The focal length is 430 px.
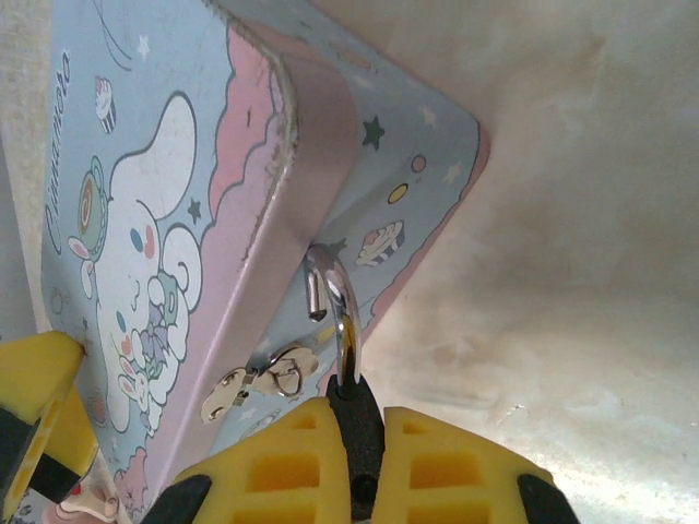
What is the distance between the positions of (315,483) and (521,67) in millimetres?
112

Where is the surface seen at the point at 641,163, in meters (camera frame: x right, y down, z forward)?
(0.068, -0.024, 0.099)

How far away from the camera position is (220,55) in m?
0.08

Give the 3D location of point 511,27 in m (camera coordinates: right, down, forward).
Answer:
(0.043, -0.064, 0.114)

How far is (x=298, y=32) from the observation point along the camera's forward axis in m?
0.10

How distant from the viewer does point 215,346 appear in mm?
100

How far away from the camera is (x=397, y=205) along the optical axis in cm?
10.7

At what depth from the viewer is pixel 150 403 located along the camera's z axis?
13.0 centimetres

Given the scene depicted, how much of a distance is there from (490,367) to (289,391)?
0.06m

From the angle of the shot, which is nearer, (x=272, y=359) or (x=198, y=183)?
(x=198, y=183)

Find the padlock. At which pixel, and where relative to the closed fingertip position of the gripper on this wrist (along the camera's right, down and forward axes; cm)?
[346, 329], offset (-0.1, -2.2, -0.3)

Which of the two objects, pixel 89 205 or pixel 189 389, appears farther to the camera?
pixel 89 205

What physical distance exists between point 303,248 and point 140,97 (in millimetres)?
57

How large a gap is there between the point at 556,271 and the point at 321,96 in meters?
0.08

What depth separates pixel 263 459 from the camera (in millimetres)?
70

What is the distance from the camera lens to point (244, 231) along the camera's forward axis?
0.08 meters

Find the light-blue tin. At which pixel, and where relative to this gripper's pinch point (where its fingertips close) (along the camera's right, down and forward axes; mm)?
[143, 218], offset (-56, -48, 21)

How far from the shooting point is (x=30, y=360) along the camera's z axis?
155 mm

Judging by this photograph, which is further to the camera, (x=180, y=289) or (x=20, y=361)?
(x=20, y=361)
